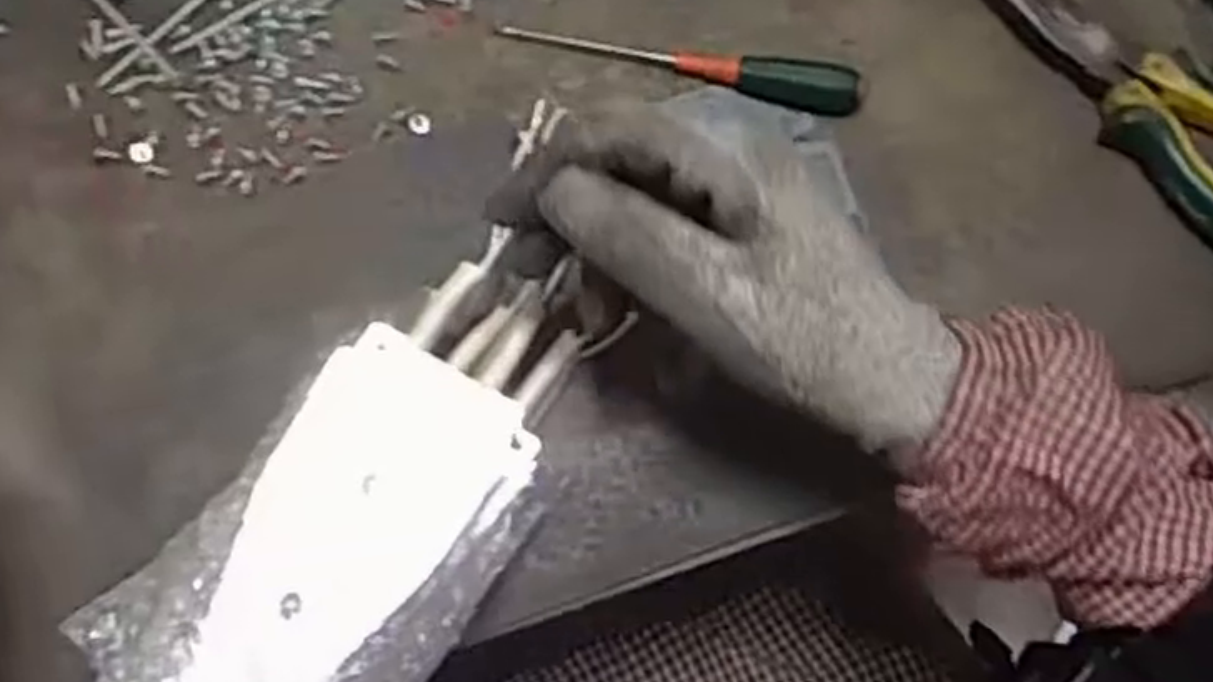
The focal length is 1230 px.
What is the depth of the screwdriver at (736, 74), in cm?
48.9
